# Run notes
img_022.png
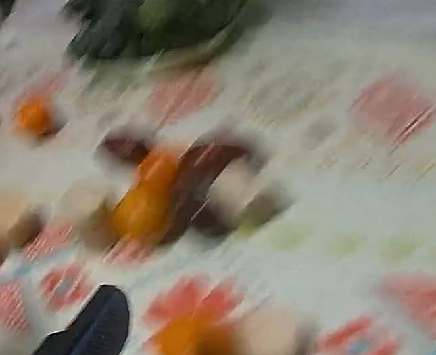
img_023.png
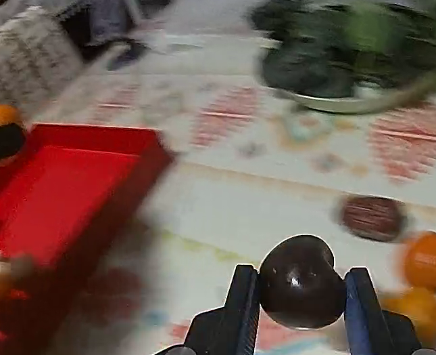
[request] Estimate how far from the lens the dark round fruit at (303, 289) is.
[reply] approx. 11.0cm
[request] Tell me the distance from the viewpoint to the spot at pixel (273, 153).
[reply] approx. 34.0cm
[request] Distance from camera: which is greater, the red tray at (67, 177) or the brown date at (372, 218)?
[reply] the red tray
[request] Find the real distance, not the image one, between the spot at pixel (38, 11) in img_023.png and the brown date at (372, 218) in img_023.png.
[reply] approx. 84.9cm
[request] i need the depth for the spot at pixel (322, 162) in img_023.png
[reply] approx. 31.2cm
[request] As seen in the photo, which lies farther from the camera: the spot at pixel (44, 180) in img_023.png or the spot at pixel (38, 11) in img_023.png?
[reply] the spot at pixel (38, 11) in img_023.png
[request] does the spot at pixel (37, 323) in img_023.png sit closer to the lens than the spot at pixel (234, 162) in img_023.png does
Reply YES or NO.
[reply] YES
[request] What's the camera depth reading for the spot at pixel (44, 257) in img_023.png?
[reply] approx. 34.8cm
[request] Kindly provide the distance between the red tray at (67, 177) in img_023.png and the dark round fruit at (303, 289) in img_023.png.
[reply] approx. 37.2cm
